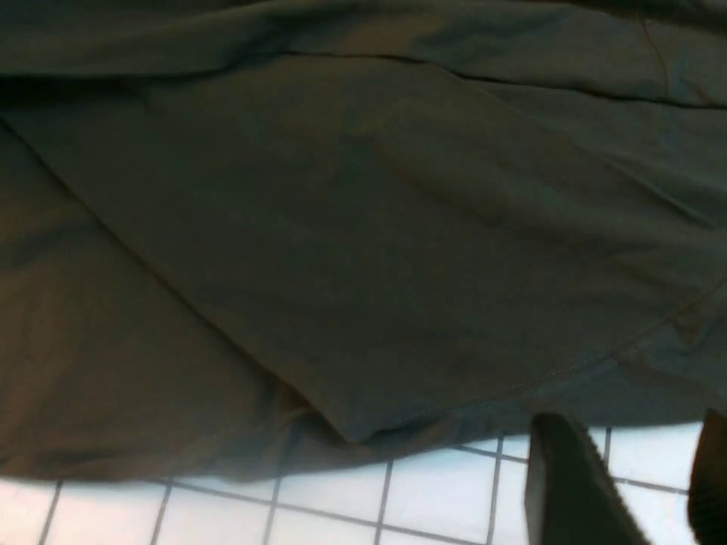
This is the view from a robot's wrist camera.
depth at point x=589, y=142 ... 354 millimetres.
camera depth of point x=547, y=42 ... 367 millimetres.
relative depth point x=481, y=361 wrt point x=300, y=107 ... -59 millimetres.
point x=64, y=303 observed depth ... 349 millimetres.
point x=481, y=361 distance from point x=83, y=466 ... 189 millimetres.
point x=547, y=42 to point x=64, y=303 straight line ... 283 millimetres.
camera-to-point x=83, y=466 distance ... 320 millimetres.
